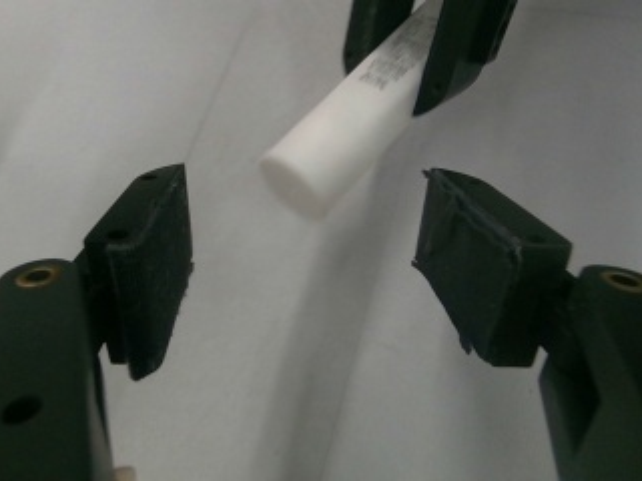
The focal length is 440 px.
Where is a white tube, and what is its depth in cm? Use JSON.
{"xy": [346, 133], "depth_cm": 12.1}
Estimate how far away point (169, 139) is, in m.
0.198
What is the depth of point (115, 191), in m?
0.194
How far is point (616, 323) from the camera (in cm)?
6.5
